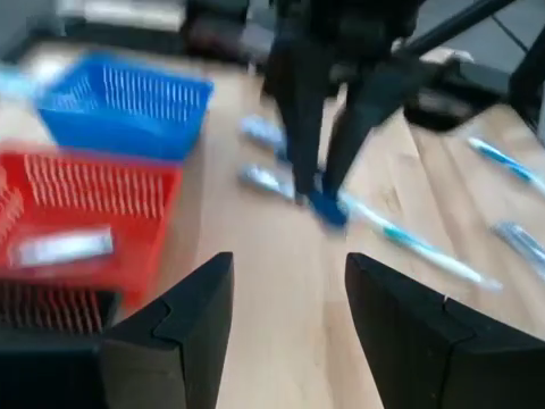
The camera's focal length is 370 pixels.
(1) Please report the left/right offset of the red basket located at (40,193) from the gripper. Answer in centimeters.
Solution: Left by 20.2cm.
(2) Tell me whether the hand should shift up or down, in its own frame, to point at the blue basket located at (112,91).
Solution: Up.
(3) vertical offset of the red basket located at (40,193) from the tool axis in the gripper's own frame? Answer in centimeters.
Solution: Down by 4.2cm.
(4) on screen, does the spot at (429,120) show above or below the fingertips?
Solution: Above.
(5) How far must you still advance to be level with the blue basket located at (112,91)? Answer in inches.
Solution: ~13.8in.
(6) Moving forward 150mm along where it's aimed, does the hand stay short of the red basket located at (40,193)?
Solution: Yes.
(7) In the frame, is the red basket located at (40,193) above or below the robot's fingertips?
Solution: Above.
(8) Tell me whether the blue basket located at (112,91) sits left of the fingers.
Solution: Yes.
